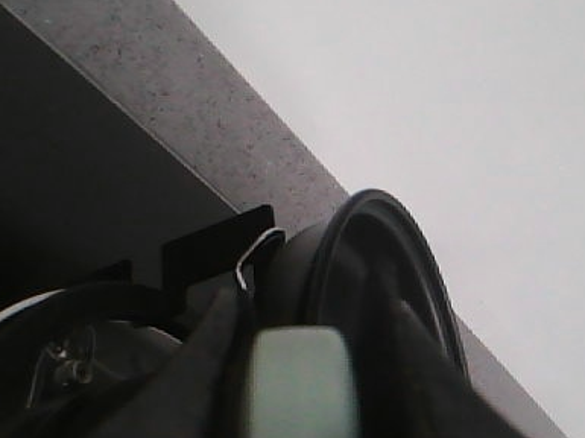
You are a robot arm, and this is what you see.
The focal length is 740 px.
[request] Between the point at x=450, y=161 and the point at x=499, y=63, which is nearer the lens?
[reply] the point at x=499, y=63
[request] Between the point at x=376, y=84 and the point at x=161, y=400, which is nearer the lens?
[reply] the point at x=161, y=400
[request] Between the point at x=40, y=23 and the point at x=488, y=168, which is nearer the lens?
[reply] the point at x=40, y=23
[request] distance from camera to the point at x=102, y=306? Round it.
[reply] 25 cm
